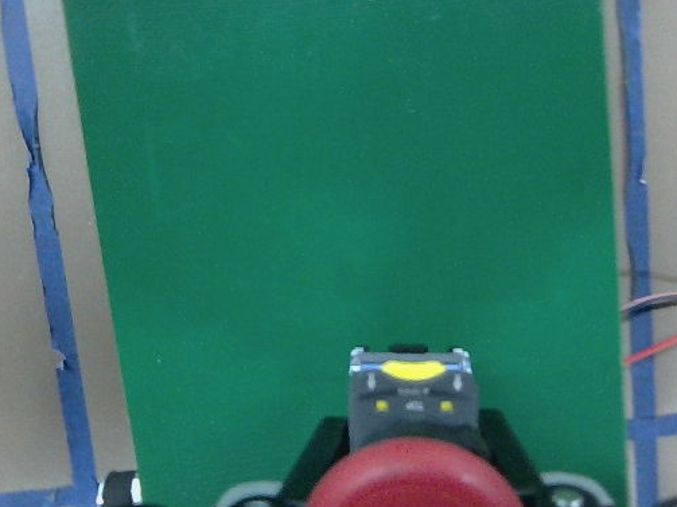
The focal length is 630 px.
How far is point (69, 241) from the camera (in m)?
0.251
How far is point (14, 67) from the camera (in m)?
0.243
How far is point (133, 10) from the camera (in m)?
0.171
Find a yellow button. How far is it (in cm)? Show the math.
Position in the image: (425, 370)
Endpoints: (382, 371), (444, 371)
Apparent span = 444 − 382 = 62 px
Actual span ≈ 1.5 cm
Depth = focal length × actual span / apparent span = 630 × 1.5 / 62 = 15.2 cm
